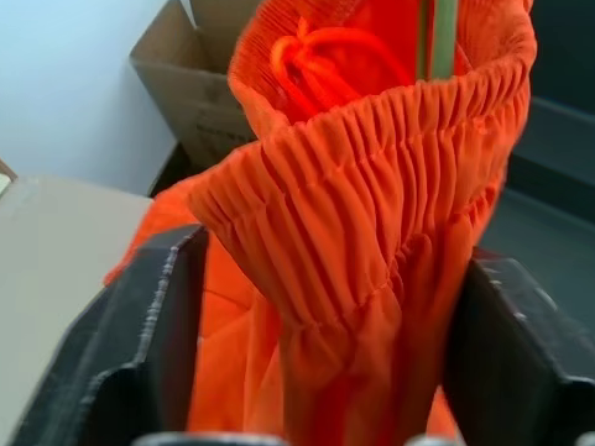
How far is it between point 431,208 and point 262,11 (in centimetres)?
8.6

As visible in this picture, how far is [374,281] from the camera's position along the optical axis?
0.244ft

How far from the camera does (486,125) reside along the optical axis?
7.6cm

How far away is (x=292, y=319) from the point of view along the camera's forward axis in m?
0.076

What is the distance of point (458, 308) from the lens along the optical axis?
8.0cm

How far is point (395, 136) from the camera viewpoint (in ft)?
0.234

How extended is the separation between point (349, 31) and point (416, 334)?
8.6cm

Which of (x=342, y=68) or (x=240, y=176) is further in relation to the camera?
(x=342, y=68)

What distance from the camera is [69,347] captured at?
6.2 cm

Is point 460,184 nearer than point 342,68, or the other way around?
point 460,184

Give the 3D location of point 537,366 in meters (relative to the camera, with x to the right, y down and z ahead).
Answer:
(0.030, 0.018, 0.064)

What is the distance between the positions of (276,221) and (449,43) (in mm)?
52

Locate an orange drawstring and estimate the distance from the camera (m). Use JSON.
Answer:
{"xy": [345, 36], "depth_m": 0.131}

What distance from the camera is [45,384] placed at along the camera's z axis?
0.059 m

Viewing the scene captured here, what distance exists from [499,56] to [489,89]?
19mm

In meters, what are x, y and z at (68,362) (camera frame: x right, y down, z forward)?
(-0.029, 0.018, 0.060)

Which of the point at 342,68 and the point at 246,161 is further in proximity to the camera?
the point at 342,68

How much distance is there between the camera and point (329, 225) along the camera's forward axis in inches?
2.78
